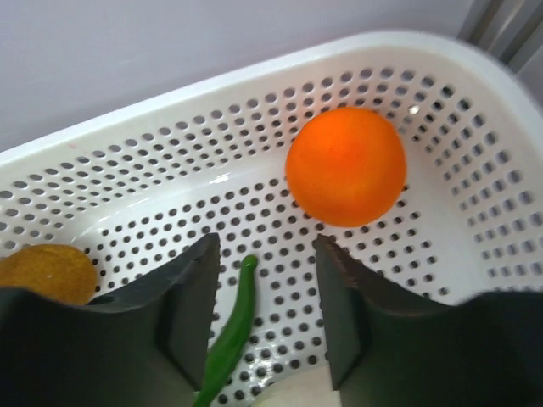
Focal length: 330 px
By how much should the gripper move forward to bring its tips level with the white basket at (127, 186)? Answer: It's 0.088 meters.
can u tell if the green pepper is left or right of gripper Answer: For the green pepper, it's left.
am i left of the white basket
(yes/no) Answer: no
